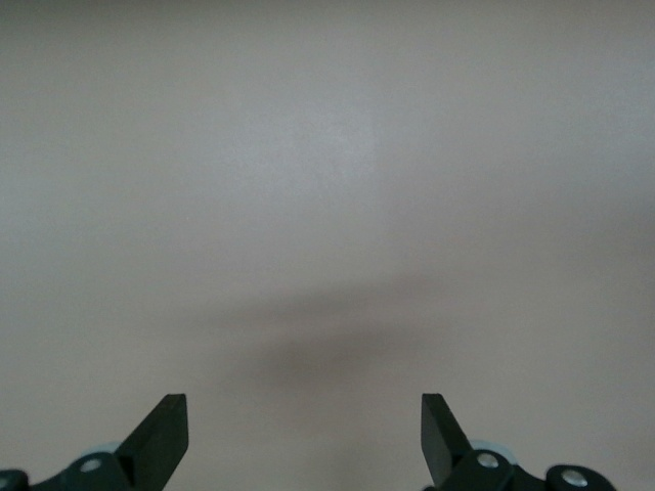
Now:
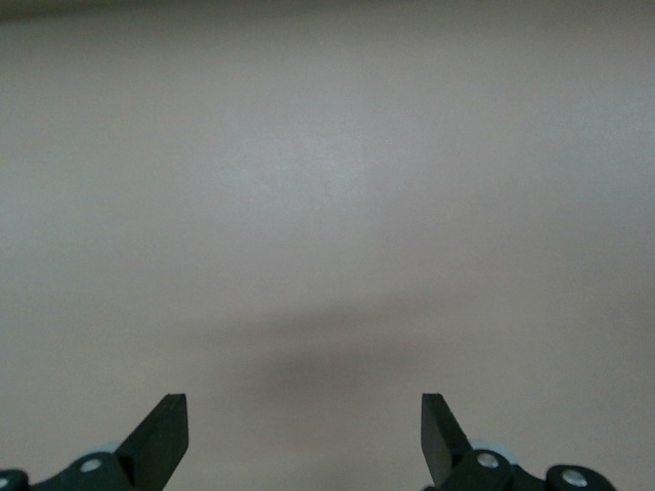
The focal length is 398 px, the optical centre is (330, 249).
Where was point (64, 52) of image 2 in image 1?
[53, 21]
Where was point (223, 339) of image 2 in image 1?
[229, 323]
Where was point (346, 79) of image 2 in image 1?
[354, 49]
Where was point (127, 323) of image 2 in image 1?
[129, 308]
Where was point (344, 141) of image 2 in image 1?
[353, 116]
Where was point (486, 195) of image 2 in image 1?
[501, 172]
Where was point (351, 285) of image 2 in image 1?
[361, 267]
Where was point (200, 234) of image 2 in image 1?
[202, 215]
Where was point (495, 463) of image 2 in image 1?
on the gripper
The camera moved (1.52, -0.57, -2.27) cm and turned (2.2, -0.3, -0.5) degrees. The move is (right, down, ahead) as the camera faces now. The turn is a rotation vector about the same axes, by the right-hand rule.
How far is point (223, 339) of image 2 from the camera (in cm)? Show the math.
In image 1: (229, 323)
Lens distortion: small
Without the rotation = (229, 323) rotated by (-2.2, 0.3, 0.5) degrees = (230, 338)
Parallax in x = 230 - 223 = 7 px, too small to triangulate
Depth by eye ~ 58.7 cm
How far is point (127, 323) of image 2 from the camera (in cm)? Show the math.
In image 1: (129, 308)
Lens distortion: small
Without the rotation = (129, 308) rotated by (-2.2, 0.3, 0.5) degrees = (130, 322)
Parallax in x = 130 - 127 = 3 px, too small to triangulate
Depth by eye ~ 58.3 cm
